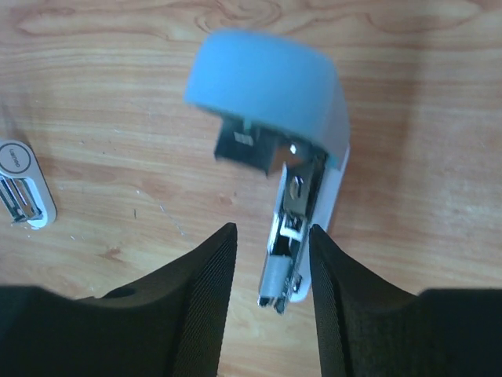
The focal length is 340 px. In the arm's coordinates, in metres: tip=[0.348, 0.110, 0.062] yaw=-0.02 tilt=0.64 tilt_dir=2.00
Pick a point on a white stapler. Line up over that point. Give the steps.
White stapler: pixel (1, 159)
Where the gripper would land: (278, 223)
Offset right in the image ~ -0.195 m
Offset up in the image ~ 0.015 m
Image right, in the arm's axes = (cos(yaw), sin(yaw)) = (cos(-0.02), sin(-0.02)) = (1.000, -0.020)
Image up, in the arm's axes = (-sin(yaw), cos(yaw)) = (0.020, 1.000)
Move = offset right * image right + offset up * image up = -0.195 * (1.000, -0.020) + 0.015 * (0.020, 1.000) = (-0.195, 0.019) m
Target = tip + move = (0.348, 0.110) + (-0.195, 0.019) = (0.153, 0.129) m
Distance to move = sqrt((-0.195)**2 + 0.019**2) = 0.196 m
Lined up before the move (within 0.02 m)? 0.196 >= 0.02, so no
